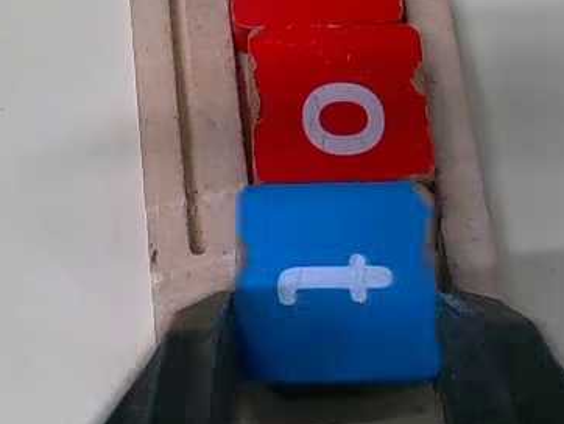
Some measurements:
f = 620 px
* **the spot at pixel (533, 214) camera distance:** 11.8 cm
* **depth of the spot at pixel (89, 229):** 11.7 cm
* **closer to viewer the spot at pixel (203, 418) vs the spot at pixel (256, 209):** the spot at pixel (203, 418)
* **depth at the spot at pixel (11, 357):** 11.1 cm
